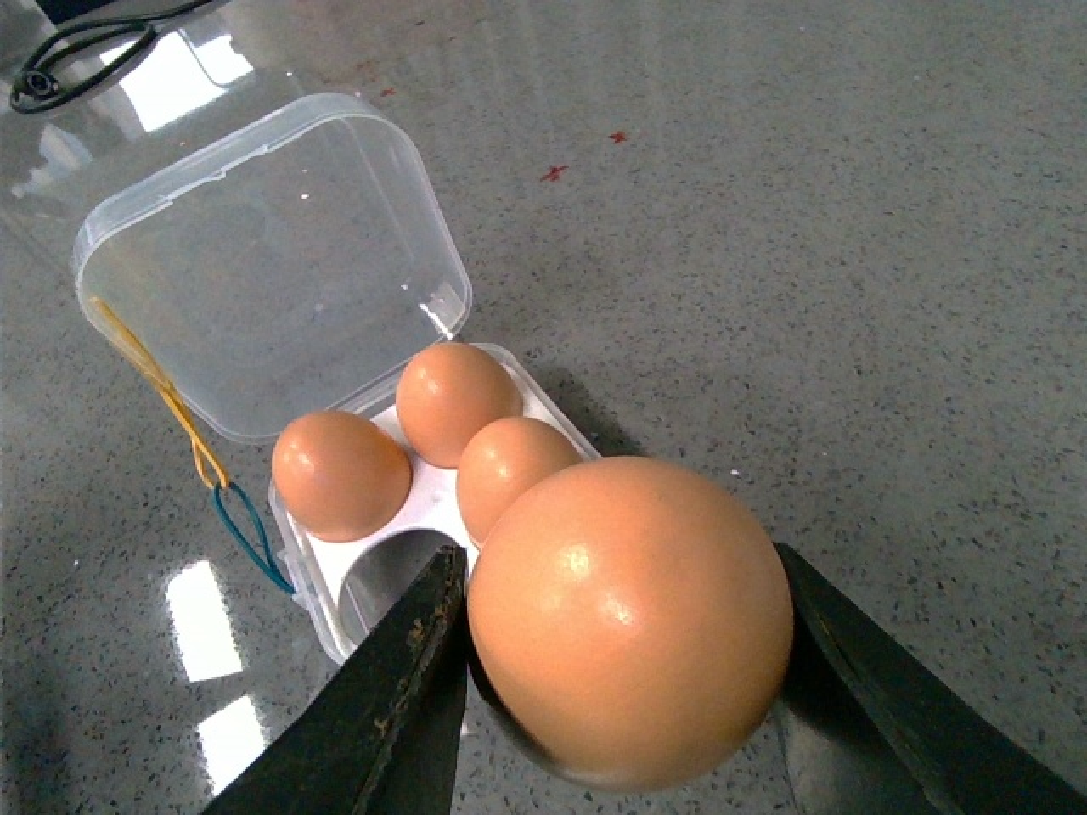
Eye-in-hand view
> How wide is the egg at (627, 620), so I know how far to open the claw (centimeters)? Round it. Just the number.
4
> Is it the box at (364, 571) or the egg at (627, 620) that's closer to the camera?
egg
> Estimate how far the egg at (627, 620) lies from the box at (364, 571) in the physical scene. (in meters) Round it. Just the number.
0.16
